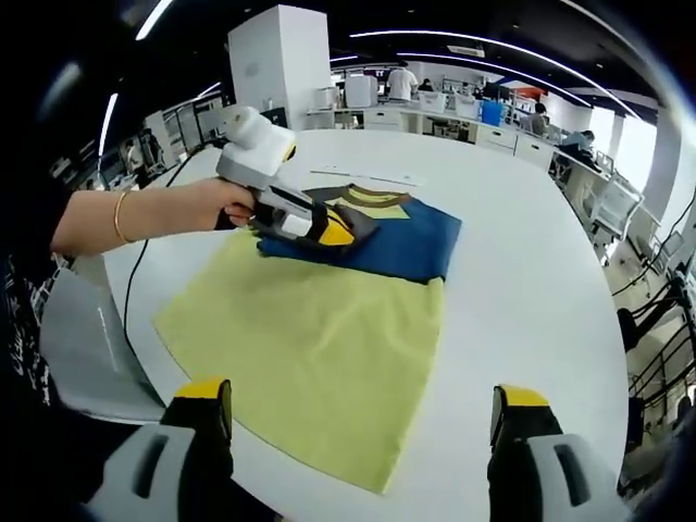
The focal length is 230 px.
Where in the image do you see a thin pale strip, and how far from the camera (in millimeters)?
(364, 174), 512 millimeters

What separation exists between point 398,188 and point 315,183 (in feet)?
0.63

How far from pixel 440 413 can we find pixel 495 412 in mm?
102

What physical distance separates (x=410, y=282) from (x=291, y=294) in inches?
5.65

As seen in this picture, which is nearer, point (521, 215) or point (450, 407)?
point (450, 407)

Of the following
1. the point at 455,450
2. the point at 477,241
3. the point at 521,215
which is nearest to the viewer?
the point at 455,450

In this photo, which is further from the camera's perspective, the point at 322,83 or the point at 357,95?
the point at 322,83

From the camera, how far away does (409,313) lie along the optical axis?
0.790ft

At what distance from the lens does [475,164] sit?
58.4 centimetres

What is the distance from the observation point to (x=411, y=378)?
192 mm

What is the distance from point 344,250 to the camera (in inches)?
11.99

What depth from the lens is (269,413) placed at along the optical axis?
0.17 m

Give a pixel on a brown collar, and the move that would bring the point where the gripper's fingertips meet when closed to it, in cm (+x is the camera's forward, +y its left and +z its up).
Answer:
[375, 198], offset (28.7, -2.1, 20.8)

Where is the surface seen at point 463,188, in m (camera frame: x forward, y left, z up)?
(0.455, -0.239, 0.207)

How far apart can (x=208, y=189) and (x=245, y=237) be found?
0.19m

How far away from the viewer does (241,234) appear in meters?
0.37

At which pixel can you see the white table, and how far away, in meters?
(533, 272), 0.272 meters

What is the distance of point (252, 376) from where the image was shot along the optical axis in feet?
0.65

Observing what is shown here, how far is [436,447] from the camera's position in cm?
14.6

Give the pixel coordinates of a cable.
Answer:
[128,288]

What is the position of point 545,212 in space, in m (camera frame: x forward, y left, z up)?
(0.396, -0.446, 0.159)
